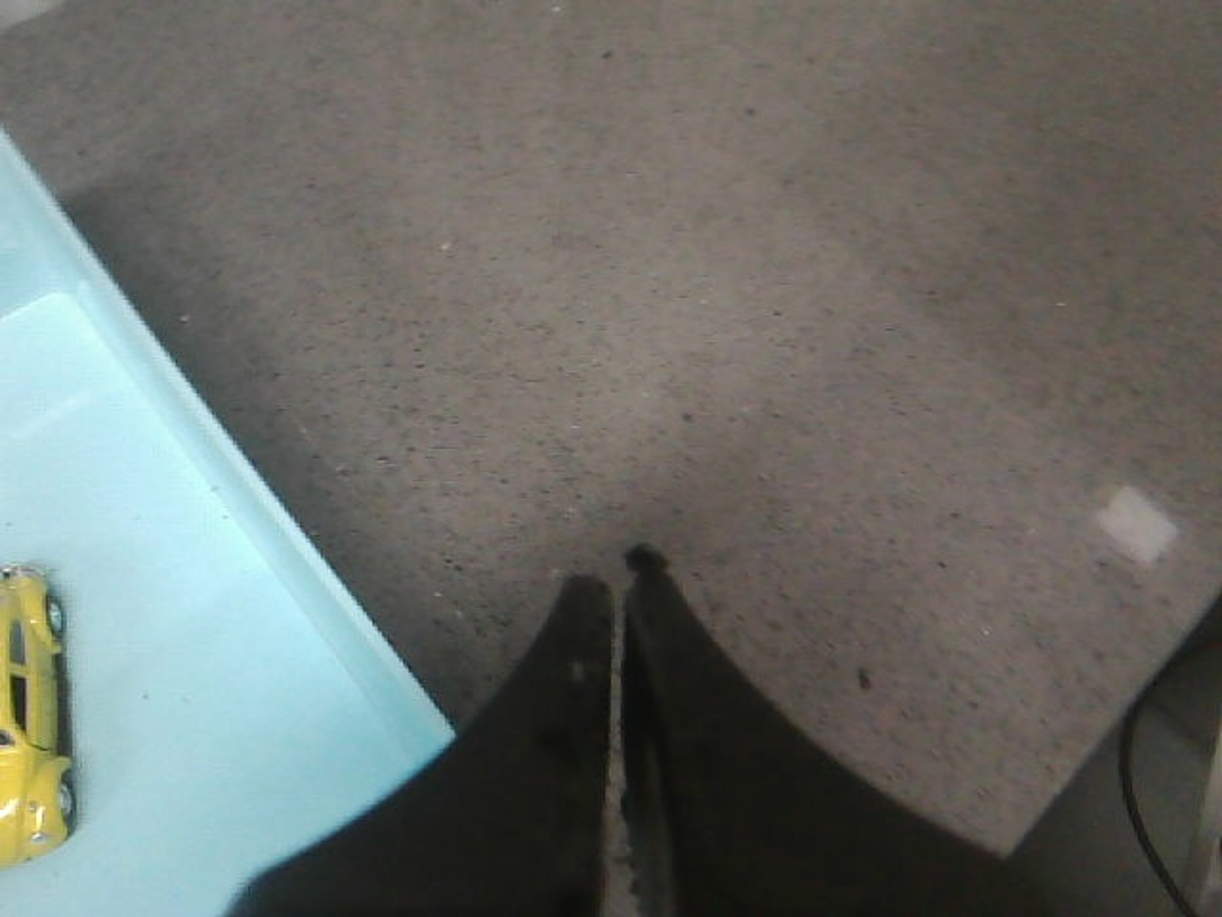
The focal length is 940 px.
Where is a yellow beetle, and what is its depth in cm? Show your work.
Pixel: (29, 717)
Endpoints: (36, 570), (36, 856)
Size in pixels = 856 - 570 = 286 px
True size: about 10.0 cm
Depth = focal length * true size / size in pixels = 940 * 10.0 / 286 = 32.9 cm
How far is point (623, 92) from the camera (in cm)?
54.0
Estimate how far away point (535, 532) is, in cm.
40.6
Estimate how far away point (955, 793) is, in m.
0.377
